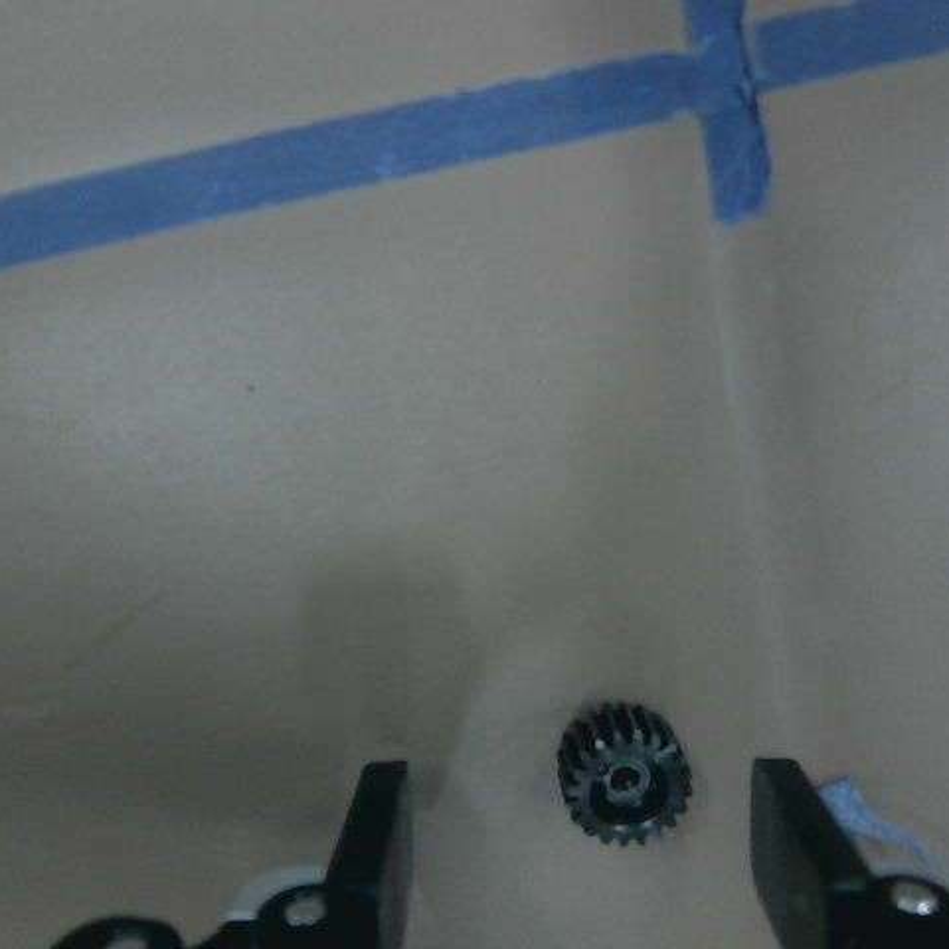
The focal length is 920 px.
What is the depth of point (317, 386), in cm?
14.3
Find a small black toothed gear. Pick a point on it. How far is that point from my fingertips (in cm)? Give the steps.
Where the fingertips would meet: at (578, 806), depth ≈ 16.0 cm
Small black toothed gear: at (623, 766), depth ≈ 15.6 cm
Ahead = object depth - fingertip depth = 15.6 - 16.0 = -0.4 cm
Right of the fingertips ≈ 0.7 cm
Down from the fingertips ≈ -0.8 cm
Straight-line distance = √(ahead² + right² + down²) = √((-0.4)² + 0.7² + (-0.8)²) = 1.1 cm
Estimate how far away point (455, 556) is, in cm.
15.1
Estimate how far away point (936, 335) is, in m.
0.149
